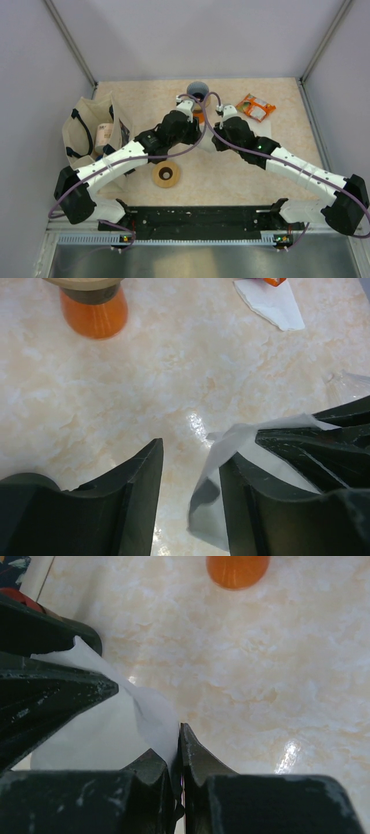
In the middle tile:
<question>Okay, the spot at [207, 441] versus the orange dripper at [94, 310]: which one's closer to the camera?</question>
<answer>orange dripper at [94, 310]</answer>
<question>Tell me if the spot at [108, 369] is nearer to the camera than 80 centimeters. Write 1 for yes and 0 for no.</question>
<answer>1</answer>
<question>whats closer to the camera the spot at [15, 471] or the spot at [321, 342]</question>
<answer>spot at [15, 471]</answer>
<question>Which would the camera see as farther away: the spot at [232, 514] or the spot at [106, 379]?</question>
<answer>spot at [106, 379]</answer>
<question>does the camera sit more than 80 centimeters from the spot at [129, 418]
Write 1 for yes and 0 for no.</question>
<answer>0</answer>
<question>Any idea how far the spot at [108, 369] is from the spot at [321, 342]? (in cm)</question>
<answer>40.3</answer>
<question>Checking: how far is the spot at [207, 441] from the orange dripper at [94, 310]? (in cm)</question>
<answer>23.6</answer>
